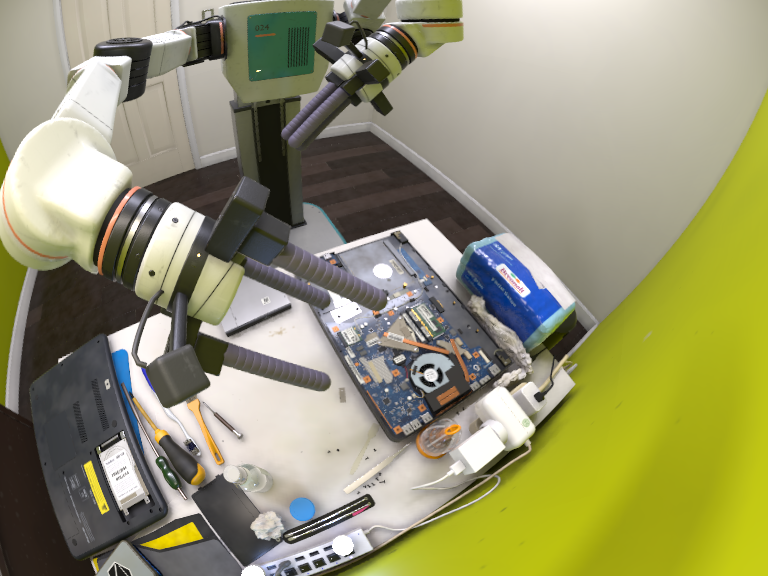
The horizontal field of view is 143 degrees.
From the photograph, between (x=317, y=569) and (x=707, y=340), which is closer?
(x=707, y=340)

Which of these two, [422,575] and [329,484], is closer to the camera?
[422,575]

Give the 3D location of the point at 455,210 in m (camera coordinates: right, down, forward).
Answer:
(0.505, -0.548, 2.081)

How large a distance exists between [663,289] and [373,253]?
689mm

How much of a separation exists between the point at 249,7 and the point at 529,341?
3.220 ft

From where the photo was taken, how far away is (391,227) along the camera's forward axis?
6.119ft

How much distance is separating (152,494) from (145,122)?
96.41 inches

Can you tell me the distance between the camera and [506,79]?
139.8cm

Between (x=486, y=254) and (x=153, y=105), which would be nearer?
(x=486, y=254)

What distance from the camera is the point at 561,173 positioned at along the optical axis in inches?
54.67

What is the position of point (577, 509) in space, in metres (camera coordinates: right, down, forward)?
(0.127, 0.145, 0.135)

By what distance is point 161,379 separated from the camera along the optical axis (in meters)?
0.111

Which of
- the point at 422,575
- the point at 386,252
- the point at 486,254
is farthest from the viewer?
the point at 386,252

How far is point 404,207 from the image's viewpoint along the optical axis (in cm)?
201.6

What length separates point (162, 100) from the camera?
1.521 m

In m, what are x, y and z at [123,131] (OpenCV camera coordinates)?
(-1.924, -1.156, 1.471)

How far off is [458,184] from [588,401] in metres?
1.997

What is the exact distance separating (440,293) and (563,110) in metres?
1.386

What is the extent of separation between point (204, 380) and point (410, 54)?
388mm

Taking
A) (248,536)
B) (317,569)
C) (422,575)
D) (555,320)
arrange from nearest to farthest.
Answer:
(422,575) < (317,569) < (248,536) < (555,320)

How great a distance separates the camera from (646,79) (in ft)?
2.496

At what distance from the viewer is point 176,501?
0.964 ft

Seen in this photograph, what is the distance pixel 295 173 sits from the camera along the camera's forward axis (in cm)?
116.8
